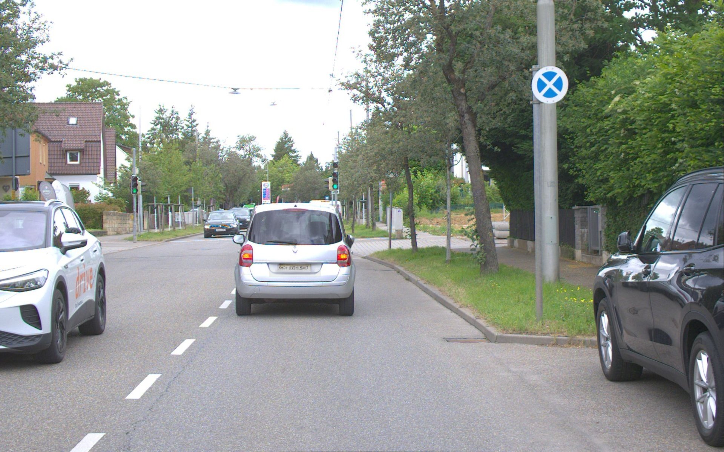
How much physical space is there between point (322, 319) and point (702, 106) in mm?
6481

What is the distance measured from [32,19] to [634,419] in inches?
946

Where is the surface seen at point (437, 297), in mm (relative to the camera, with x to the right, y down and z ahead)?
(1332, 1295, 22120)

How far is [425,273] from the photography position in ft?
91.0

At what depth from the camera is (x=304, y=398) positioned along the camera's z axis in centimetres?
1043

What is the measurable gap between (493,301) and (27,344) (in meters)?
7.51

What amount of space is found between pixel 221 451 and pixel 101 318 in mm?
6542

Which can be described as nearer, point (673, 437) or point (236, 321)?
point (673, 437)

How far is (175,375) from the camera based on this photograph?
1198cm

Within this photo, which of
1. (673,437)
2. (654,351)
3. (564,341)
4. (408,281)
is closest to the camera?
(673,437)

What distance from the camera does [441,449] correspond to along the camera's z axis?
8461mm

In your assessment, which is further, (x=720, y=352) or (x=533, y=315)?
(x=533, y=315)

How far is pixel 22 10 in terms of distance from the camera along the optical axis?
98.2 feet

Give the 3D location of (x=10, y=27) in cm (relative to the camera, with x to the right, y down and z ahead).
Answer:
(-804, -444, 2977)

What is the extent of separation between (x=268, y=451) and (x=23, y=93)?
2774 cm

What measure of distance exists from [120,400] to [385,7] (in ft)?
48.7

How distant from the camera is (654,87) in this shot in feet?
69.3

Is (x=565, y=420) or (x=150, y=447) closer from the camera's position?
(x=150, y=447)

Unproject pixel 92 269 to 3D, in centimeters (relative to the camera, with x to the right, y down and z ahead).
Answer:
(-288, 51, 1393)

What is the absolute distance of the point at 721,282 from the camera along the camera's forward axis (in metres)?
7.83

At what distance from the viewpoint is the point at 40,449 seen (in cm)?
839

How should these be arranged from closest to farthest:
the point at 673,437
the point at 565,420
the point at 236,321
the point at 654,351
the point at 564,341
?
1. the point at 673,437
2. the point at 565,420
3. the point at 654,351
4. the point at 564,341
5. the point at 236,321

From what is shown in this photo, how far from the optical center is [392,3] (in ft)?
79.6
